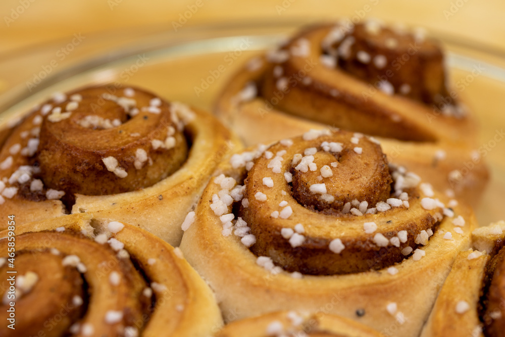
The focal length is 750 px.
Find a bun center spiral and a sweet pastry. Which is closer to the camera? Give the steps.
Bun center spiral: at (328, 204), depth ≈ 18.1 cm
Sweet pastry: at (363, 99), depth ≈ 22.6 cm
Comparison: 18.1 < 22.6
Closer to the camera: bun center spiral
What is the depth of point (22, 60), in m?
0.270
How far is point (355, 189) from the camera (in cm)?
18.2
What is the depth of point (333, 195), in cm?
18.1
